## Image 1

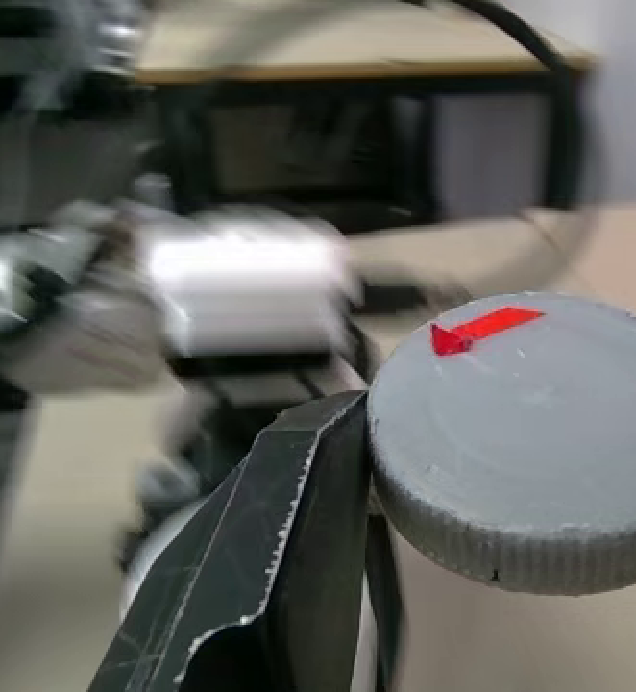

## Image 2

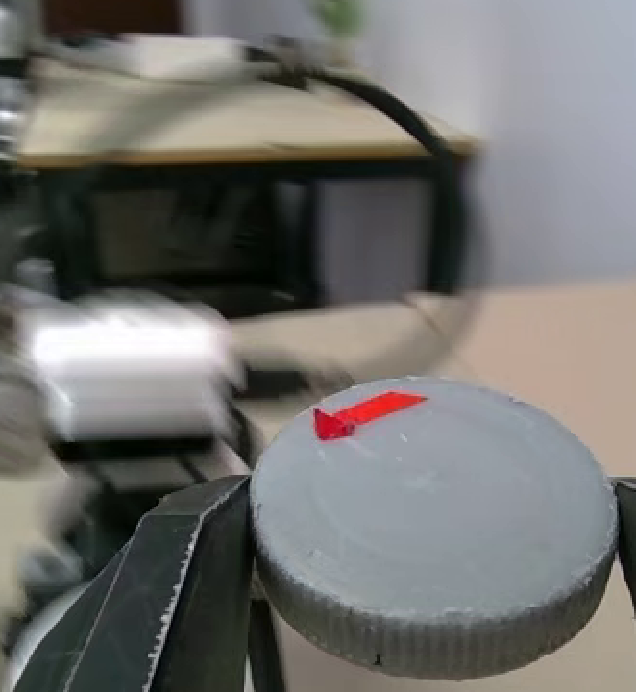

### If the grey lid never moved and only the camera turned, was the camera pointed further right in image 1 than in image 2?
no

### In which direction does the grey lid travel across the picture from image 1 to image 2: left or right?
left

